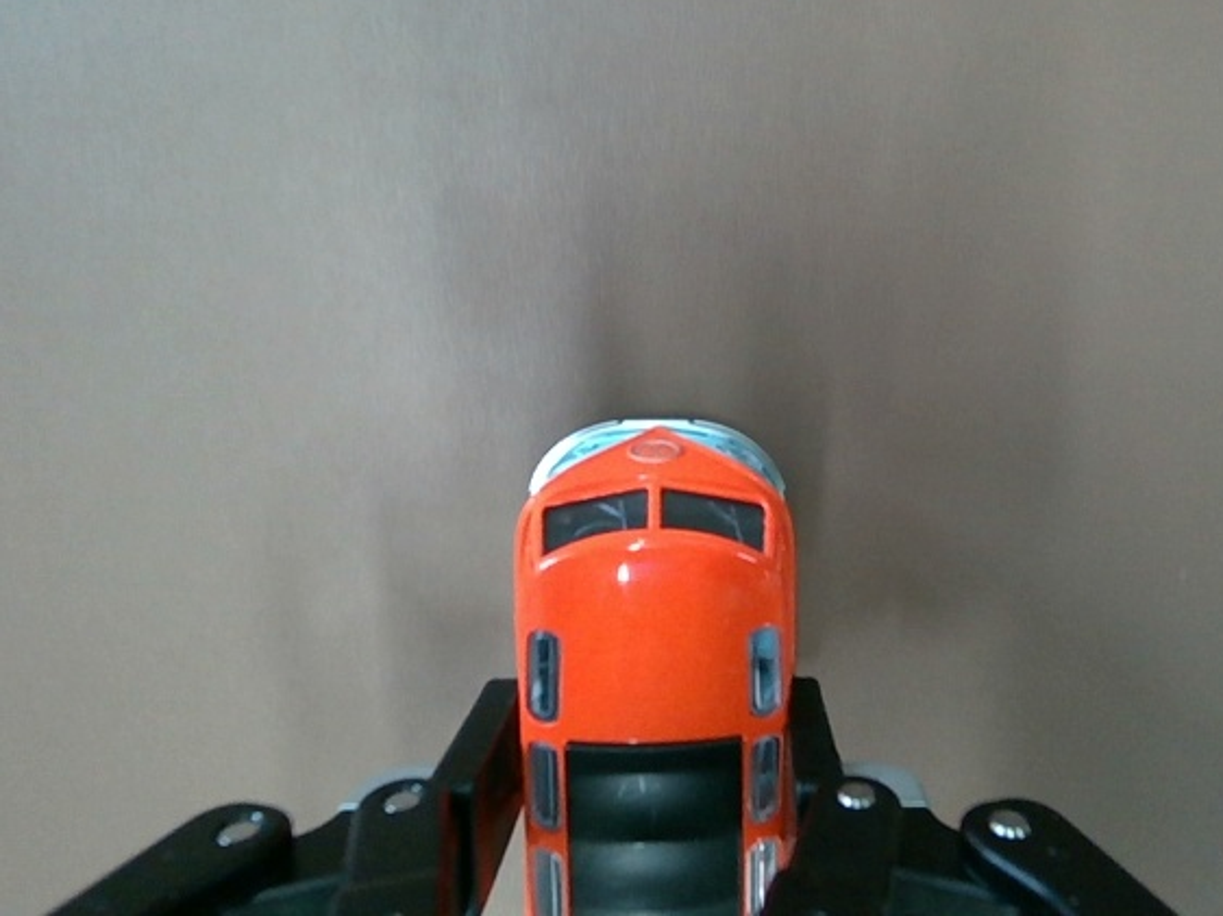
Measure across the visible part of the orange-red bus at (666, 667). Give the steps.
Actual size ≈ 4.3 cm
Endpoints: (519, 667), (793, 667)
Size in pixels = 793 − 519 = 274 px
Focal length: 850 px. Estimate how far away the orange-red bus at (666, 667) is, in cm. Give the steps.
Distance from the camera = focal length × actual size / size in pixels = 850 × 4.3 / 274 = 13.3 cm
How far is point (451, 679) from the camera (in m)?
0.175
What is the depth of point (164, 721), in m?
0.172
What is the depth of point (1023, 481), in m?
0.178
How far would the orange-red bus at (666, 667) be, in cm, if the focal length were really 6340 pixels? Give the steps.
Distance from the camera = focal length × actual size / size in pixels = 6340 × 4.3 / 274 = 99.5 cm
